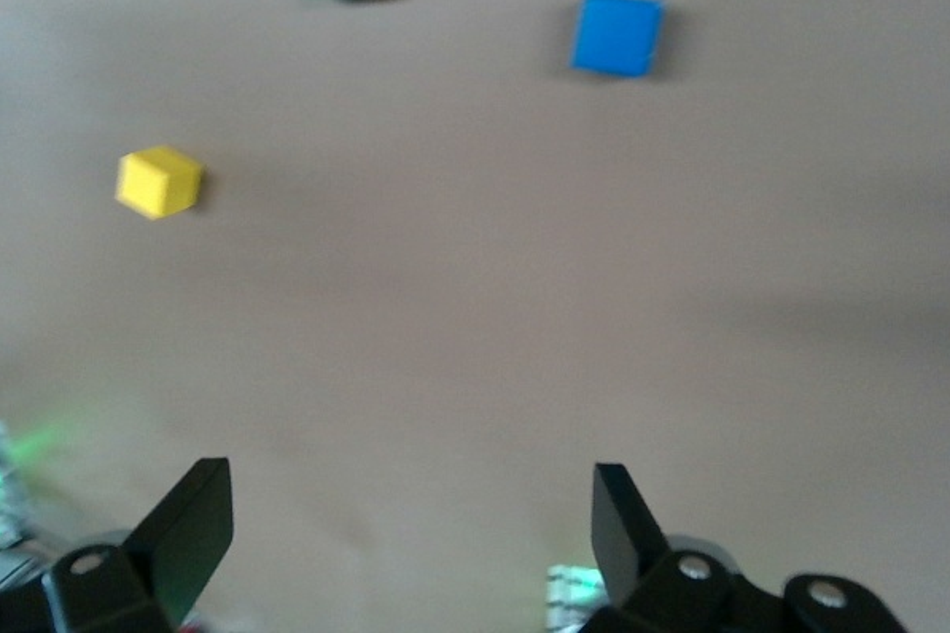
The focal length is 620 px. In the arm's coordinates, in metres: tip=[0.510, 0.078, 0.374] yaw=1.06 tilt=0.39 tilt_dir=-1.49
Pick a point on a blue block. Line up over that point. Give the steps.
Blue block: pixel (619, 24)
Where the gripper would land: (588, 184)
Error right in the image ≈ 0.021 m
Error up in the image ≈ 0.121 m
Image right, in the arm's axes = (cos(yaw), sin(yaw)) = (cos(1.06), sin(1.06)) = (0.489, 0.872)
Image up, in the arm's axes = (-sin(yaw), cos(yaw)) = (-0.872, 0.489)
Move = error right · image right + error up · image up = 0.021 · (0.489, 0.872) + 0.121 · (-0.872, 0.489) = (-0.095, 0.077) m
Goal = tip + move = (0.510, 0.078) + (-0.095, 0.077) = (0.415, 0.155) m
Distance to move = √((-0.095)² + 0.077²) = 0.122 m
Lined up already (within 0.02 m)? 0.122 ≥ 0.02, so no
